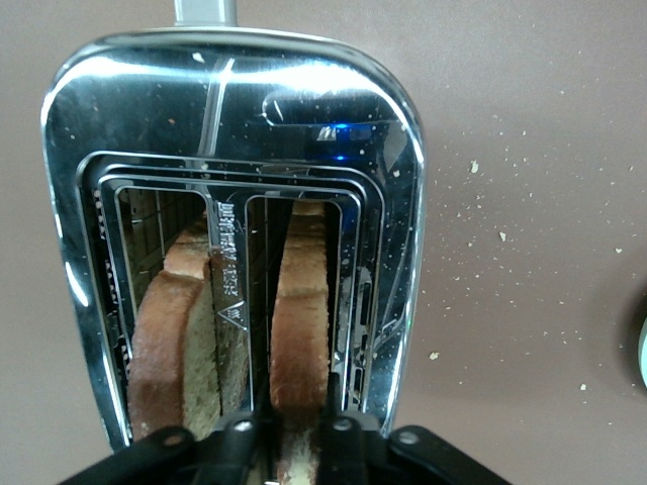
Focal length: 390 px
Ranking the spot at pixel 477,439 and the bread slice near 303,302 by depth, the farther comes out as the spot at pixel 477,439.
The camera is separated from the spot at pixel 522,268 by 34 centimetres.
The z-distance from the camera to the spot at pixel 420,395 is 40 centimetres.
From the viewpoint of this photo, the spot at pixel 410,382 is 40 centimetres away.
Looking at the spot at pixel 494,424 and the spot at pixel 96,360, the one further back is the spot at pixel 494,424.
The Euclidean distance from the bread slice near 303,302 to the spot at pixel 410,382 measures 30 centimetres.
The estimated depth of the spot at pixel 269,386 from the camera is 15 centimetres.
